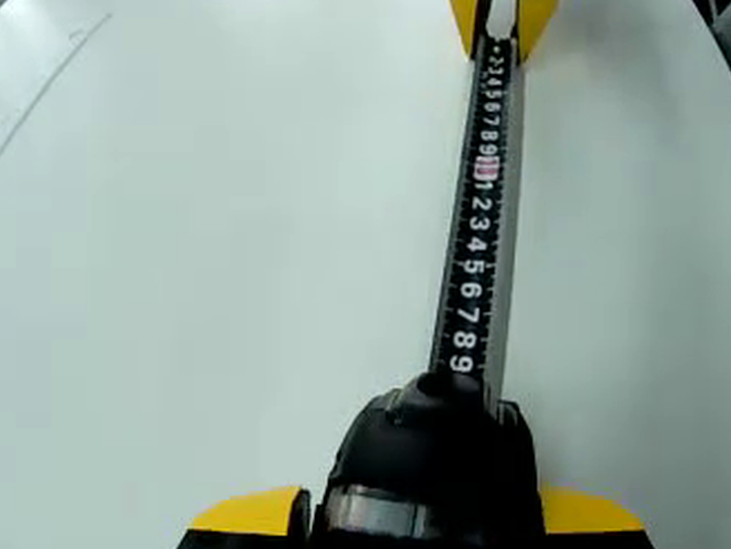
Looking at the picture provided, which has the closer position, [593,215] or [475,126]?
[593,215]

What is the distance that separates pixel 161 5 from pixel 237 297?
38.0 cm

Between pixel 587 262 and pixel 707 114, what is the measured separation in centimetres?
14.0

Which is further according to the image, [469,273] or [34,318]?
[34,318]

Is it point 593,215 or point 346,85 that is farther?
point 346,85

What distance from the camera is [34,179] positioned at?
0.981 ft

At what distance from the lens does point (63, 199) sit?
27.6 cm

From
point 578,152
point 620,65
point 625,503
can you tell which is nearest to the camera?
point 625,503

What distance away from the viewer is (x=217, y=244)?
0.227 metres

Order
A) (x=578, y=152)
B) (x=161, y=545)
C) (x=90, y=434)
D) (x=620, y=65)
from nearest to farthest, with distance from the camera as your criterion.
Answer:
(x=161, y=545)
(x=90, y=434)
(x=578, y=152)
(x=620, y=65)

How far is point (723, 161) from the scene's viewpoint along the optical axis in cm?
19.6

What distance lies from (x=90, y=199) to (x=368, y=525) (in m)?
0.277

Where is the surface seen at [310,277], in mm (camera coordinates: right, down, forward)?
(-24, 1, 209)

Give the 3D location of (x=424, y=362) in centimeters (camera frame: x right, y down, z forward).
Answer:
(2.3, 3.5, 18.2)

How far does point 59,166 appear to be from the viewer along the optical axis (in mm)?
297

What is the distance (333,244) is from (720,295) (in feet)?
0.591

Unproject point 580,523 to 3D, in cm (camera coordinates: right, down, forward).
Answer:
(4.4, 5.3, 8.3)

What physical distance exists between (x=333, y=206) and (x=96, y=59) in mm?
344

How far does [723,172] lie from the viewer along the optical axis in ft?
0.634

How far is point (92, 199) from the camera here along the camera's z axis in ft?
0.874

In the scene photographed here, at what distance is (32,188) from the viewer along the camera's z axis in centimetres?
29.4

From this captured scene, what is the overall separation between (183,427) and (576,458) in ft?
0.523

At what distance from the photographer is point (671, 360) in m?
0.160
